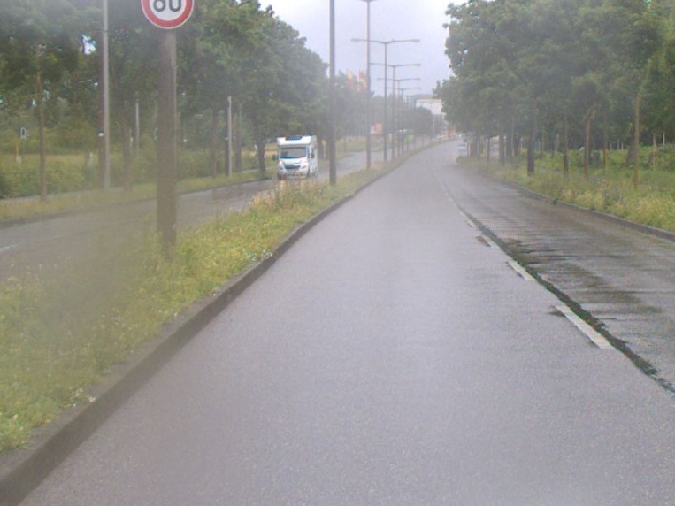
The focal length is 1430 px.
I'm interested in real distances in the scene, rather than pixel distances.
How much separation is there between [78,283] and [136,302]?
6.71 ft

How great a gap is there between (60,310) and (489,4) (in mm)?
60603

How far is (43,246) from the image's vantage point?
16.3 m

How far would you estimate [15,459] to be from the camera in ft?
21.2

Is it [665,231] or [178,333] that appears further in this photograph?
[665,231]

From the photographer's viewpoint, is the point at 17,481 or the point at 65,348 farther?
the point at 65,348

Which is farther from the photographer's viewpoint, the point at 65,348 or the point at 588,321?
the point at 588,321

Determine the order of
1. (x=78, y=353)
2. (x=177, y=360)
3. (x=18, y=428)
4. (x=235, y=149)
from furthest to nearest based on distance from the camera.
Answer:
(x=235, y=149) → (x=177, y=360) → (x=78, y=353) → (x=18, y=428)

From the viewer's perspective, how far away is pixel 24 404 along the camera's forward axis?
23.9ft

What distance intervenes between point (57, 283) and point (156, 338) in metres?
2.11

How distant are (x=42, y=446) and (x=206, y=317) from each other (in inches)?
209

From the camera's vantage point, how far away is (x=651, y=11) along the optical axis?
38250mm

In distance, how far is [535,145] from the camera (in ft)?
227

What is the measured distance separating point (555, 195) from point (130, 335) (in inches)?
1506

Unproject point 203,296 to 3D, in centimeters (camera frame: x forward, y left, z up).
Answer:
(1315, 122, -38)

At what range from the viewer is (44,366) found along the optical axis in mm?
8294

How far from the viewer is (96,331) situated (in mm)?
9845

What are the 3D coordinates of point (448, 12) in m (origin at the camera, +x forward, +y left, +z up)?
(69.44, -5.45, 11.23)

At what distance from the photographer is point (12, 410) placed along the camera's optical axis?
6.94 metres

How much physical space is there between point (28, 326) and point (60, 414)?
3.48 metres

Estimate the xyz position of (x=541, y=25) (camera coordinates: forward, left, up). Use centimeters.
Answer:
(5075, -735, 780)

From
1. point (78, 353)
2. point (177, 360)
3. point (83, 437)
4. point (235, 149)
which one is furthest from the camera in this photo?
point (235, 149)

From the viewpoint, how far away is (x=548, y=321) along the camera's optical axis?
41.9 ft
